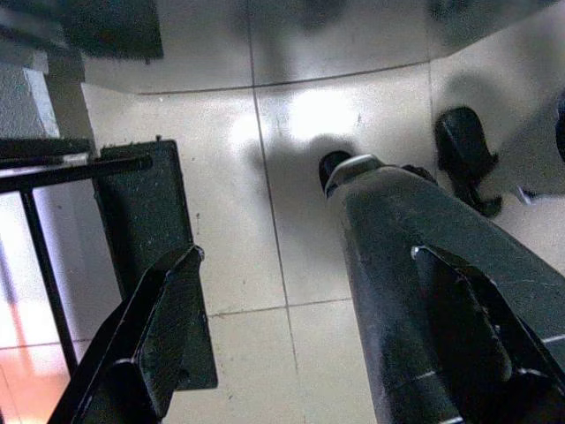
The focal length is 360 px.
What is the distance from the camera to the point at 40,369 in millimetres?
714

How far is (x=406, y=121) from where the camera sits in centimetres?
59.7

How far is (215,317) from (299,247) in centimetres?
21.3

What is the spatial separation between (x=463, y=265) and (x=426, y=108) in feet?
1.860

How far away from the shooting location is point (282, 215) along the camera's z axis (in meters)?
0.643

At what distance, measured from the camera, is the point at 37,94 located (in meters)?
0.548

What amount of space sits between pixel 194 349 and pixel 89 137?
1.431ft

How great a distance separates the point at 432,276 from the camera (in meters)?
0.099

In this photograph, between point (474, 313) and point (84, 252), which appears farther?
point (84, 252)

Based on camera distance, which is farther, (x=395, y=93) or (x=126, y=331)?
(x=395, y=93)

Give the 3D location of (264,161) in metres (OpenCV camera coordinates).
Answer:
(-0.036, -0.087, 0.625)

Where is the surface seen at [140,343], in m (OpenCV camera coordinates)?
(-0.029, 0.026, 0.071)

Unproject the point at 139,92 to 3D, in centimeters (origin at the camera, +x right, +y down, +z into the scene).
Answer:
(-22.5, -18.3, 55.1)

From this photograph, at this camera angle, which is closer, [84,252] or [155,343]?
[155,343]

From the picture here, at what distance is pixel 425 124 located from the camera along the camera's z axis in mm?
595

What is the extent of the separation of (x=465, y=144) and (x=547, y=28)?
228 mm

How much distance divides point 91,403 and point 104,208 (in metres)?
0.641

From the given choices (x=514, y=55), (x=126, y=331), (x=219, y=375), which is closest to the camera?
(x=126, y=331)

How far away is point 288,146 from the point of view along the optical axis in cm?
61.7

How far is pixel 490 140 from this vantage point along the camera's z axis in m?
0.592

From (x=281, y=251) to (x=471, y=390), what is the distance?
58.2 cm

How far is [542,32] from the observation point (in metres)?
0.568

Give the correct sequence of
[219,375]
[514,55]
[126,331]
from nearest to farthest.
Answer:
[126,331]
[514,55]
[219,375]
